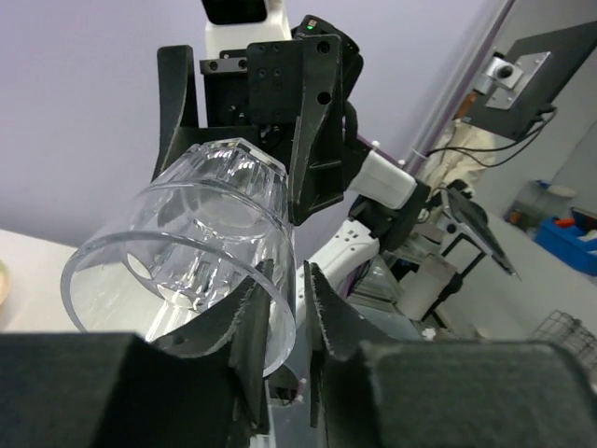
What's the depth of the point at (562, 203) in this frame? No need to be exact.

94 in

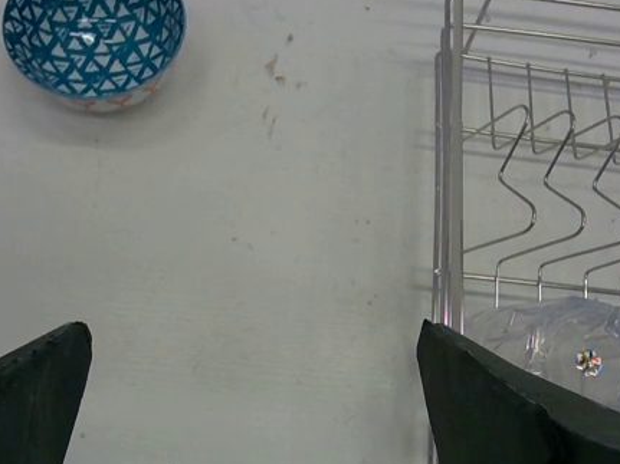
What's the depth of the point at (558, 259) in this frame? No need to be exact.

16 in

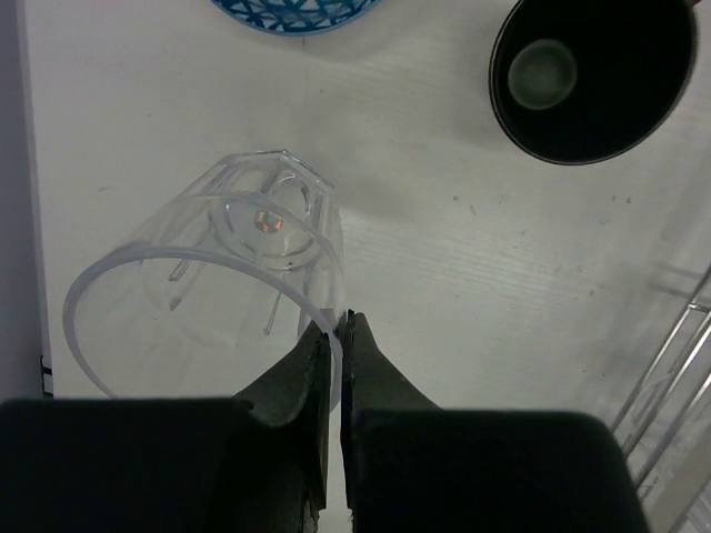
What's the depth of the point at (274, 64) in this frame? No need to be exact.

10 in

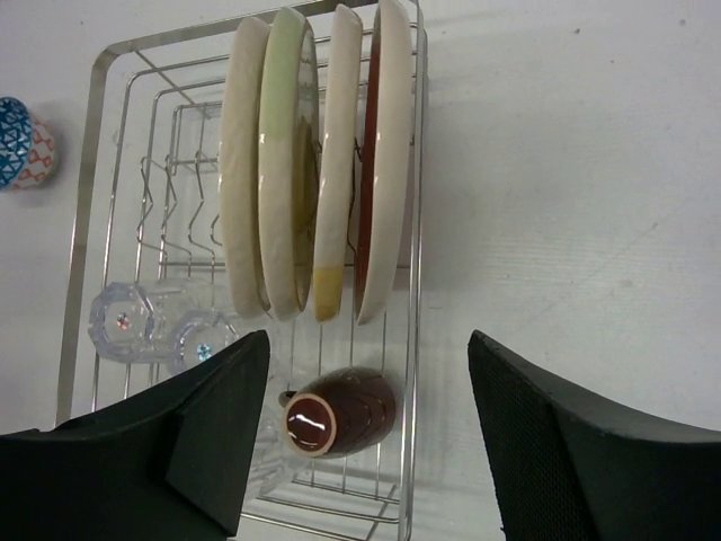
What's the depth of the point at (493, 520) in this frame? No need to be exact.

14 in

